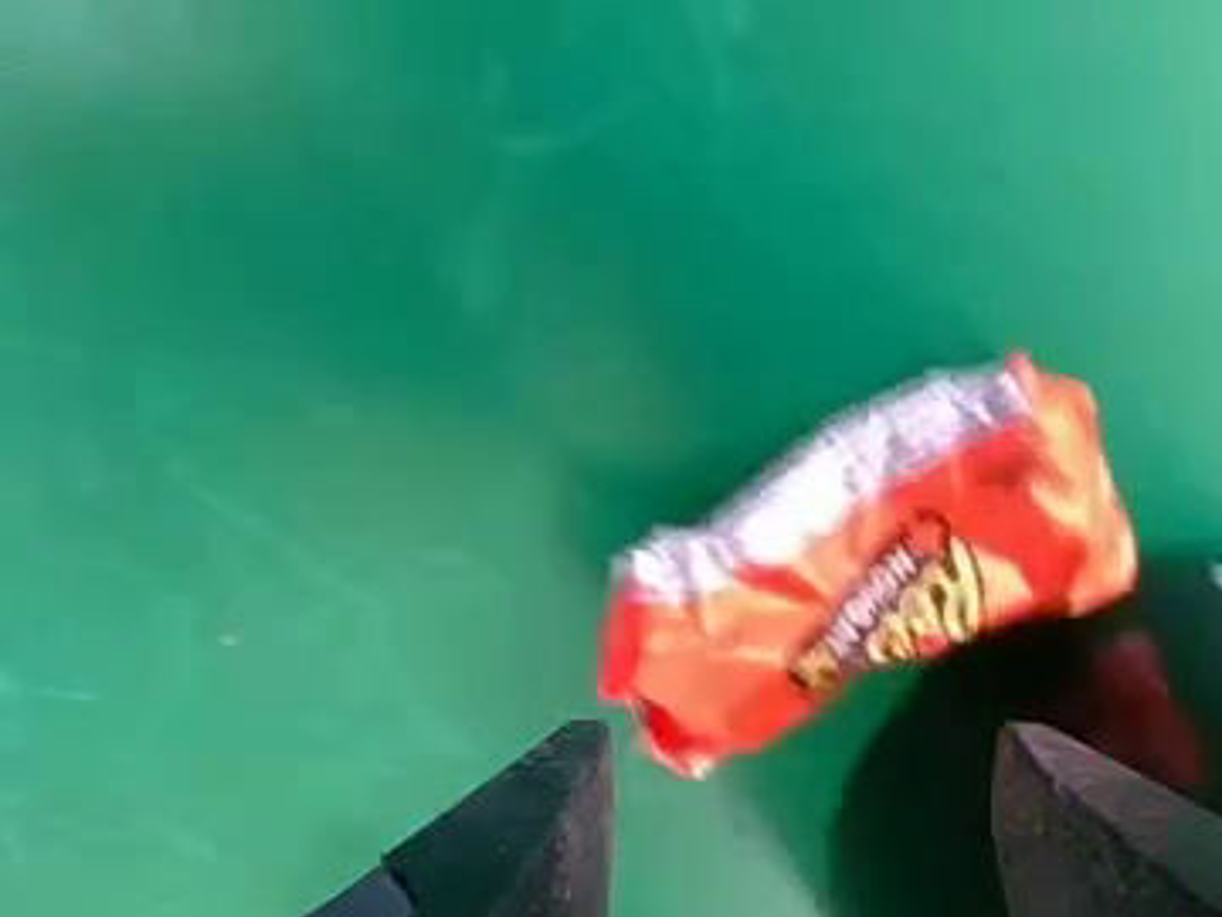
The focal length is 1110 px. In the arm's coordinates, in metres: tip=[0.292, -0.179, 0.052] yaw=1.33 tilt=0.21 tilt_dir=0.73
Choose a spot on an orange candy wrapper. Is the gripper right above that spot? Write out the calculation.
Orange candy wrapper: pixel (931, 531)
Going straight down, the gripper lands at: (766, 632)
Error right in the image ≈ 0.024 m
Error up in the image ≈ 0.008 m
Image right, in the arm's axes = (cos(yaw), sin(yaw)) = (cos(1.33), sin(1.33)) = (0.238, 0.971)
Image up, in the arm's axes = (-sin(yaw), cos(yaw)) = (-0.971, 0.238)
Move = error right · image right + error up · image up = 0.024 · (0.238, 0.971) + 0.008 · (-0.971, 0.238) = (-0.002, 0.025) m
Target = tip + move = (0.292, -0.179) + (-0.002, 0.025) = (0.290, -0.154) m
Distance to move = √((-0.002)² + 0.025²) = 0.025 m
Lined up (within 0.02 m)? 0.025 ≥ 0.02, so no
